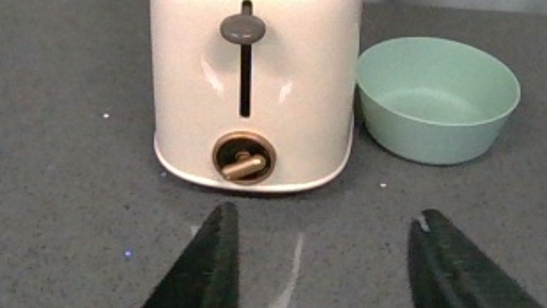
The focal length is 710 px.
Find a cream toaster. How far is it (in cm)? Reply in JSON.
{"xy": [255, 18], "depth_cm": 37.3}
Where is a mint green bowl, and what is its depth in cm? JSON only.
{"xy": [438, 98], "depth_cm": 57.3}
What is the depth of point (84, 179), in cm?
48.2
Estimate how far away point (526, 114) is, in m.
0.567
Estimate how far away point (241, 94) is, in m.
0.409
